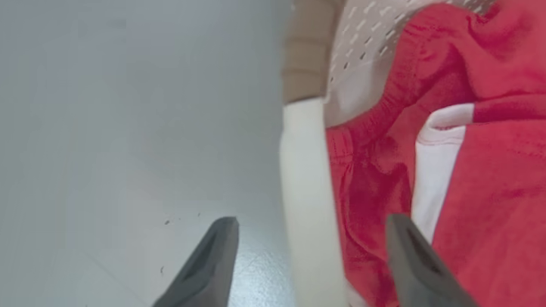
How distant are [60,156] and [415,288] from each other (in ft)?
0.73

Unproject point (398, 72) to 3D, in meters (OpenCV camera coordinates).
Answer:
(0.061, -0.039, 0.176)

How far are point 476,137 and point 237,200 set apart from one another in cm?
13.9

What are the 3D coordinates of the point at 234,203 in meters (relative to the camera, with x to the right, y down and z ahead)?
(-0.023, 0.031, 0.229)

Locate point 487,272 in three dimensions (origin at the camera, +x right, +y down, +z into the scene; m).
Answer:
(0.094, 0.052, 0.149)

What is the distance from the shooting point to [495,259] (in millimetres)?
147

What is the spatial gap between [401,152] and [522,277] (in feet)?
0.25

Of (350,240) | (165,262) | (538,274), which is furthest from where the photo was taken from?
(165,262)

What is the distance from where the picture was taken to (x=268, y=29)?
224mm

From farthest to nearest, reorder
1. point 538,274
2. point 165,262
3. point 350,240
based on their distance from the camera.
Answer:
point 165,262, point 350,240, point 538,274

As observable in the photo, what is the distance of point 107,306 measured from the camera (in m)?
0.23

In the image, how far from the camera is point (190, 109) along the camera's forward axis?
9.04 inches

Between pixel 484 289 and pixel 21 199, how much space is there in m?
0.26

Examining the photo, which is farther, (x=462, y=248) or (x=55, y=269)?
(x=55, y=269)

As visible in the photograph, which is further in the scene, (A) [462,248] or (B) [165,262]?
(B) [165,262]

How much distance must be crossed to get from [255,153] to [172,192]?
5.6 centimetres

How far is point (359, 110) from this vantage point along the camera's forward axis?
19.6 cm

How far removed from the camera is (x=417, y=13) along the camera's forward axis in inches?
6.39

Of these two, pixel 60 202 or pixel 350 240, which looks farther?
pixel 60 202

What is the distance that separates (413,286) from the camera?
0.07 m

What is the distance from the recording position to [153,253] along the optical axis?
23.1 cm

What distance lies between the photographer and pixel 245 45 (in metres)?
0.23

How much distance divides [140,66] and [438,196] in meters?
0.18
